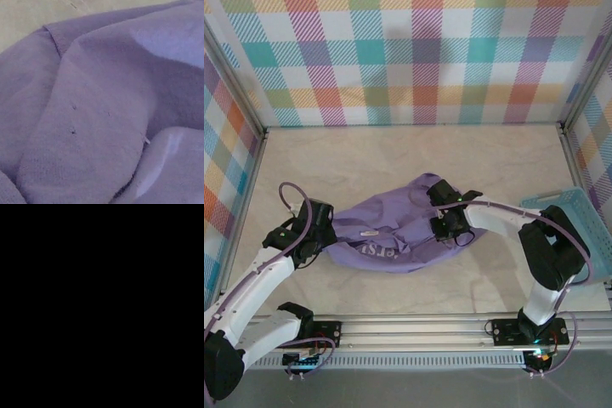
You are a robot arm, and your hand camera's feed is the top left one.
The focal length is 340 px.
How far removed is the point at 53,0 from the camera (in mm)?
210

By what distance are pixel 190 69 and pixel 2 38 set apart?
11.0 centimetres

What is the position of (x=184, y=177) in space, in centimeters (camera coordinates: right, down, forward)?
(3.8, 3.5, 16.2)

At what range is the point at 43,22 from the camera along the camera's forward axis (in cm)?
20.7

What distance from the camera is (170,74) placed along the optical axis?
182 millimetres

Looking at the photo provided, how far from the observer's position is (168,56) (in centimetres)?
17.7

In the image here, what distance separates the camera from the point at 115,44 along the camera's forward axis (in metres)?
0.169

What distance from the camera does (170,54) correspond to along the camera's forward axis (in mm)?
177

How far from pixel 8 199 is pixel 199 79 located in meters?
0.139

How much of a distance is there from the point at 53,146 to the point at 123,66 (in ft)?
0.283

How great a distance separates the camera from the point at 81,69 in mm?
149

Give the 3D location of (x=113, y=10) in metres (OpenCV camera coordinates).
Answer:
(0.007, -0.059, 0.217)

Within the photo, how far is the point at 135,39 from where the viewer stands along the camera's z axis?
6.72 inches

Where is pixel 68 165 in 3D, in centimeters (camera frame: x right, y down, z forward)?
(-0.9, 1.7, 8.9)

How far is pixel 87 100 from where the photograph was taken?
12.6 centimetres
